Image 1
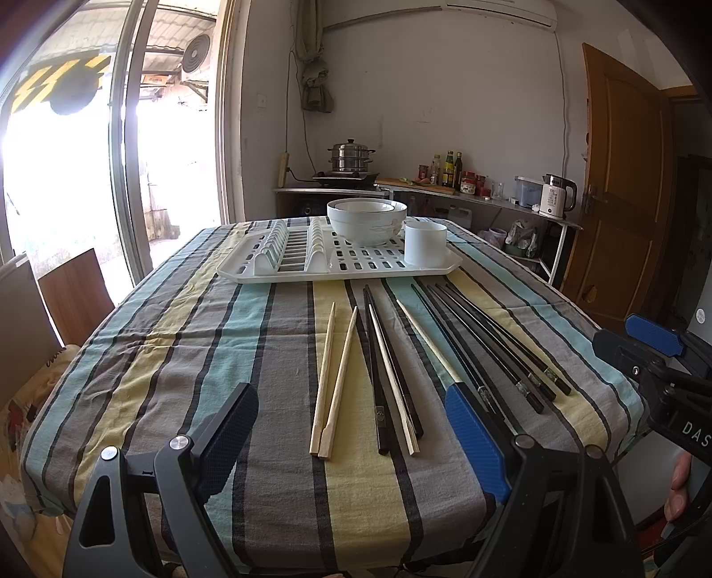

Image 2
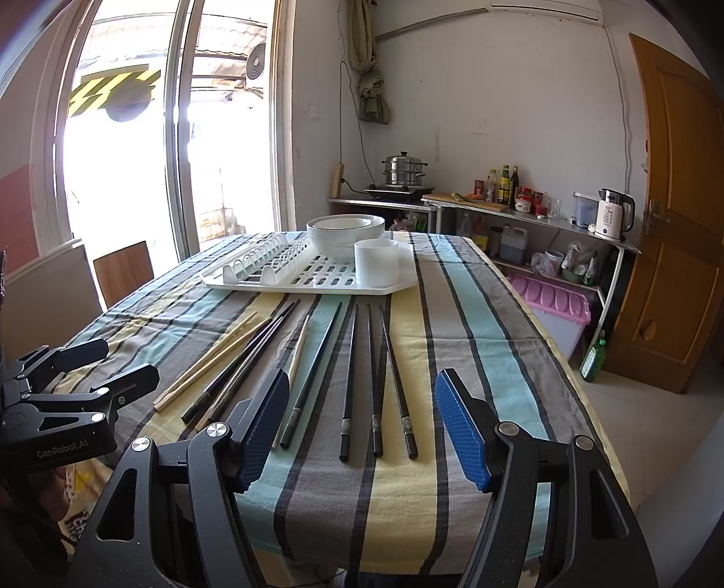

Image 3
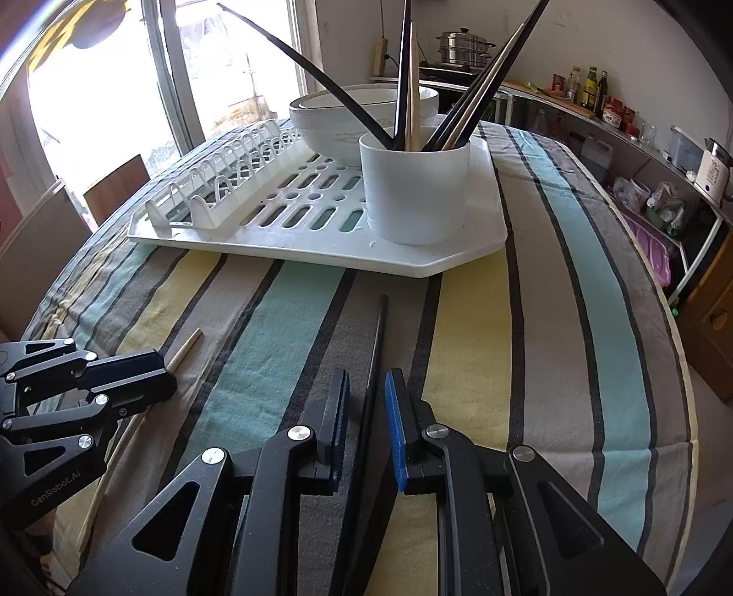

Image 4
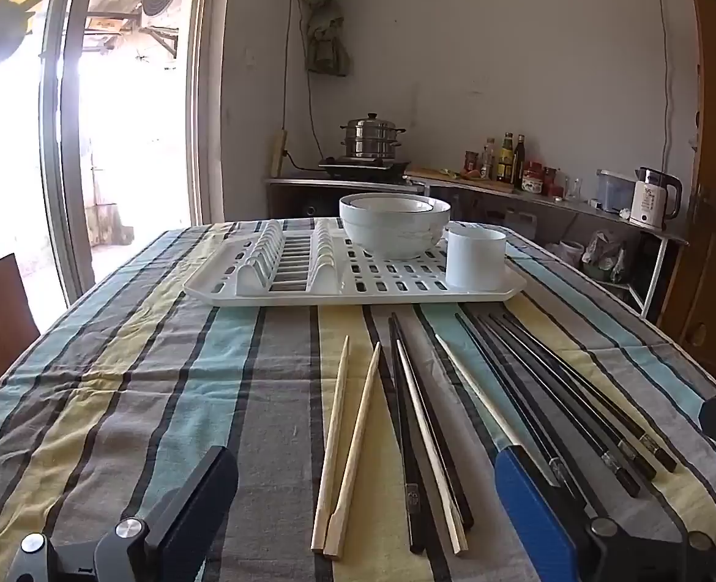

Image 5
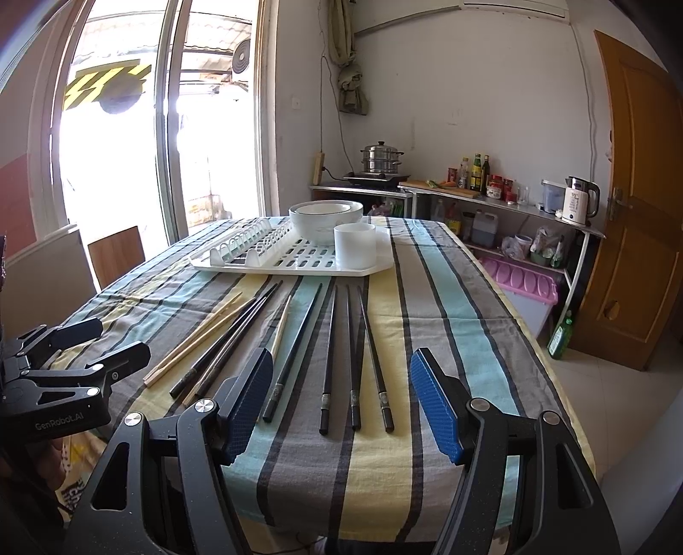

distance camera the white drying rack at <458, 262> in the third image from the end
around 6.0 inches
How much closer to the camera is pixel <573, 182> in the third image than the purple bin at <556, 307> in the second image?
35.1 inches
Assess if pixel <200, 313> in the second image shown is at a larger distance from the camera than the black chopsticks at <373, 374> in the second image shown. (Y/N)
Y
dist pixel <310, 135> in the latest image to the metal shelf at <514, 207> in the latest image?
around 53.0 inches
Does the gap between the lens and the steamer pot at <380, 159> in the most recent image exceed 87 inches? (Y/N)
N
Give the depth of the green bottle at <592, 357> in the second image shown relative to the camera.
around 41.3 inches
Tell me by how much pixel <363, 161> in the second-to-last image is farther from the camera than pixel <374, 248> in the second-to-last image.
around 42.2 inches
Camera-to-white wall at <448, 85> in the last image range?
around 51.2 inches
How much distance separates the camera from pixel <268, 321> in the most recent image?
around 12.2 inches
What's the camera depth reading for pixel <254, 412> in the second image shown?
around 3.2 inches
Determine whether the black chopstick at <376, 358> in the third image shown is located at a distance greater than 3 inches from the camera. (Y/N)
Y
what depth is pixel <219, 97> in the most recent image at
around 98.0 inches
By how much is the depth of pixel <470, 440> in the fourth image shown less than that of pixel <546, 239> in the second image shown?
47.6 inches
